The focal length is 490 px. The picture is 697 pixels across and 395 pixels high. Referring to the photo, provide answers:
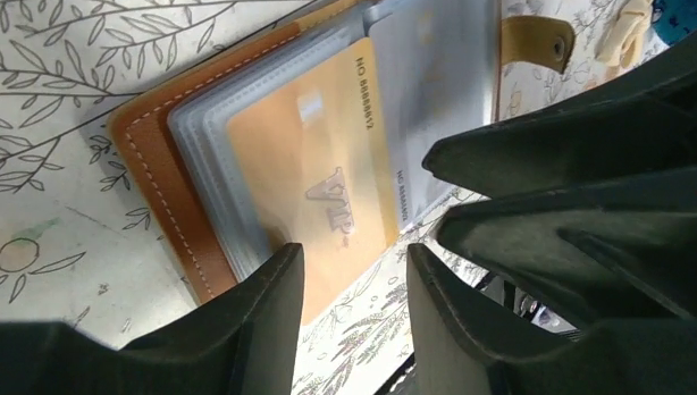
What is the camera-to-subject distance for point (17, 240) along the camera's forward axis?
0.361ft

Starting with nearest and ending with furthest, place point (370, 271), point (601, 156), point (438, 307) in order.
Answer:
point (438, 307) → point (601, 156) → point (370, 271)

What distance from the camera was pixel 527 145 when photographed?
0.167 meters

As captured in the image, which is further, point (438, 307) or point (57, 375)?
point (438, 307)

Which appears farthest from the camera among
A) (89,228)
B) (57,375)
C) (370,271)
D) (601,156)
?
(370,271)

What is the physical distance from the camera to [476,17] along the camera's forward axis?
180mm

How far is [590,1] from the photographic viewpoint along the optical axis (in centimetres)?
27.4

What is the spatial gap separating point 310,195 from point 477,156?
62 mm

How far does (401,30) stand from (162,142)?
8.2 centimetres

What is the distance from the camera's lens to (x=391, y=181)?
180 mm

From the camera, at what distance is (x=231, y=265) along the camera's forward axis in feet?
0.464

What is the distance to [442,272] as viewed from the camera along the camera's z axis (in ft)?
0.373

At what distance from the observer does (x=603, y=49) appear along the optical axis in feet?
1.018

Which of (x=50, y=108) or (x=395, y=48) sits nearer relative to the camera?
(x=50, y=108)

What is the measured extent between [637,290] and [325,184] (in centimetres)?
10.2

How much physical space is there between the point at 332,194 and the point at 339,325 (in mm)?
80

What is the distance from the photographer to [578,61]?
292 millimetres

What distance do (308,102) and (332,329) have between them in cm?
11.3

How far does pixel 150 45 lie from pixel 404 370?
0.743 feet

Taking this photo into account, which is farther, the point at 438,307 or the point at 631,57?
the point at 631,57

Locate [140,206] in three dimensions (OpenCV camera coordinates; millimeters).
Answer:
(-54, 2, 127)

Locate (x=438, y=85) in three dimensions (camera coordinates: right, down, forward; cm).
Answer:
(3.4, -4.2, 18.0)

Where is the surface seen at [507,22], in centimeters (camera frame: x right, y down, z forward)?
(7.0, -7.6, 20.8)
